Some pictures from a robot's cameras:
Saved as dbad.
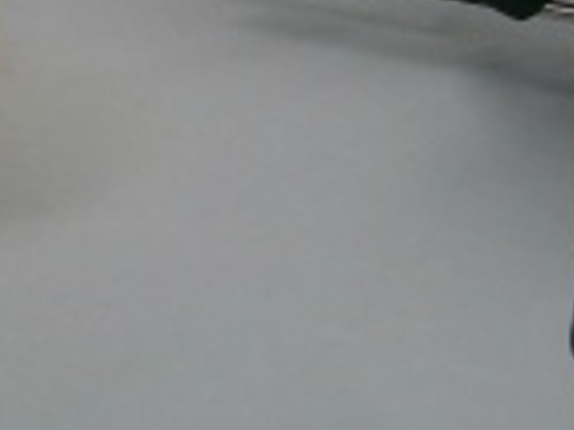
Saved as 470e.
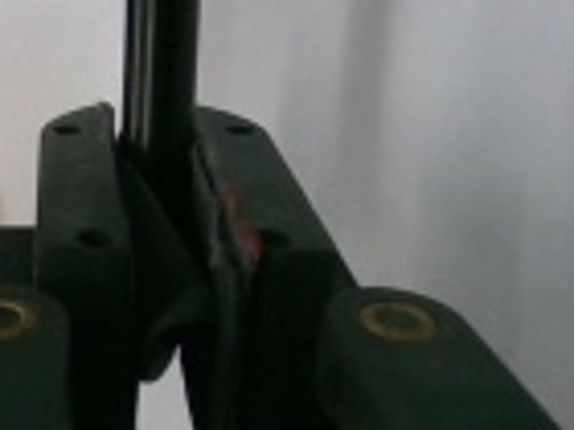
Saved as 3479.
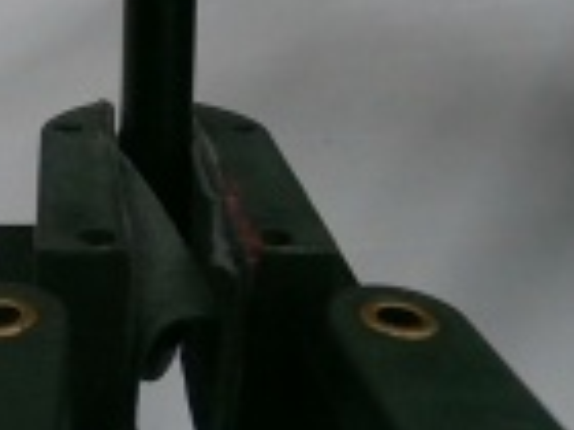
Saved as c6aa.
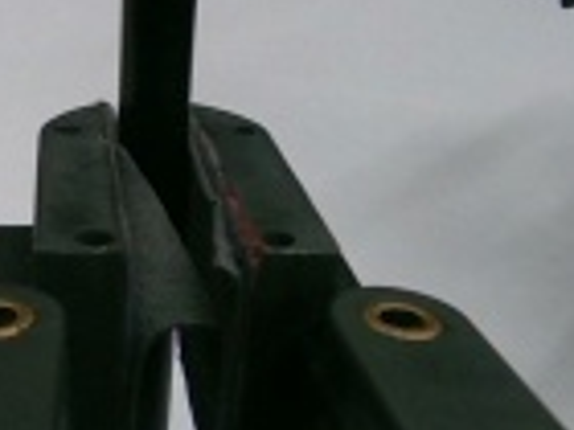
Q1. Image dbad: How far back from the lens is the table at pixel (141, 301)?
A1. 0.232 m

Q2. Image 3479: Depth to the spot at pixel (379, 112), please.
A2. 0.222 m

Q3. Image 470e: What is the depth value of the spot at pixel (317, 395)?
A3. 0.078 m

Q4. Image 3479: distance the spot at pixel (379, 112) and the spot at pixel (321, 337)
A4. 0.158 m

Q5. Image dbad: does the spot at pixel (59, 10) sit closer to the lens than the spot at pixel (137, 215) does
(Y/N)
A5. N

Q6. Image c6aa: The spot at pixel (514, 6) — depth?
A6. 0.516 m

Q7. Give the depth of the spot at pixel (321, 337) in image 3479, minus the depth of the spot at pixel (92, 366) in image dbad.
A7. -0.141 m

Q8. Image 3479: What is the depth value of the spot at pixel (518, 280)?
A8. 0.189 m

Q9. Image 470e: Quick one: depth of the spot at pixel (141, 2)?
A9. 0.104 m

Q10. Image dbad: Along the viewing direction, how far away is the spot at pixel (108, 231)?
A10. 0.250 m

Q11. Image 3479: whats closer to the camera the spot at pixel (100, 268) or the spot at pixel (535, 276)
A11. The spot at pixel (100, 268)

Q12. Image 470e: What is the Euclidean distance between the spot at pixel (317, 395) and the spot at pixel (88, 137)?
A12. 0.046 m

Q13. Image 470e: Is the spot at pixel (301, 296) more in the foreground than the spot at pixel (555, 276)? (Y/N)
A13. Y

